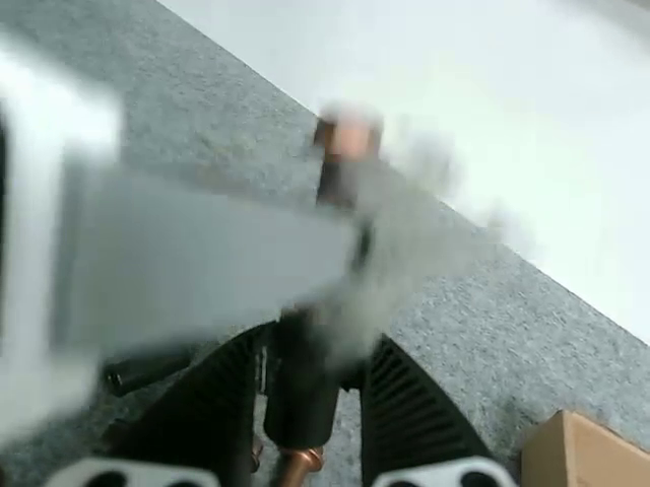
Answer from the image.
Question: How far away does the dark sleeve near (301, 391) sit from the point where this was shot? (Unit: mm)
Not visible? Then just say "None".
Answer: 117 mm

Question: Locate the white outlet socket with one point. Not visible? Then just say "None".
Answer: None

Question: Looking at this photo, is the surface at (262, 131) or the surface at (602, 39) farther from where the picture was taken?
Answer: The surface at (262, 131)

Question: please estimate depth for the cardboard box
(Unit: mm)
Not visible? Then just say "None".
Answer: 244 mm

